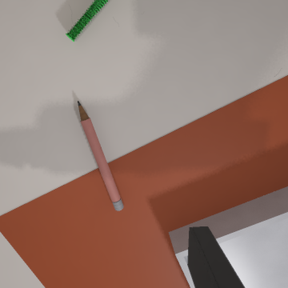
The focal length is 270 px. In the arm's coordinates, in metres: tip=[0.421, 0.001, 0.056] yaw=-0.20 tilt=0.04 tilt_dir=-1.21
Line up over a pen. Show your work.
Pen: at (100, 158)
Spot straight below the gripper: (89, 159)
Offset right in the image ≈ 0.010 m
Offset up in the image ≈ 0.003 m
Image right, in the arm's axes = (cos(yaw), sin(yaw)) = (cos(-0.20), sin(-0.20)) = (0.980, -0.199)
Image up, in the arm's axes = (-sin(yaw), cos(yaw)) = (0.199, 0.980)
Move = offset right × image right + offset up × image up = 0.010 × (0.980, -0.199) + 0.003 × (0.199, 0.980) = (0.010, 0.001) m
Target = tip + move = (0.421, 0.001) + (0.010, 0.001) = (0.431, 0.002) m
Length of the move = √(0.010² + 0.001²) = 0.010 m
Lined up already (within 0.02 m)? 0.010 < 0.02, so yes
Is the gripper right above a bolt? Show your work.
Bolt: at (85, 18)
Spot straight below the gripper: (89, 159)
Offset right in the image ≈ 0.006 m
Offset up in the image ≈ 0.105 m
Image right, in the arm's axes = (cos(yaw), sin(yaw)) = (cos(-0.20), sin(-0.20)) = (0.980, -0.199)
Image up, in the arm's axes = (-sin(yaw), cos(yaw)) = (0.199, 0.980)
Move = offset right × image right + offset up × image up = 0.006 × (0.980, -0.199) + 0.105 × (0.199, 0.980) = (0.027, 0.102) m
Target = tip + move = (0.421, 0.001) + (0.027, 0.102) = (0.448, 0.103) m
Length of the move = √(0.027² + 0.102²) = 0.106 m
Lined up (within 0.02 m)? 0.106 ≥ 0.02, so no
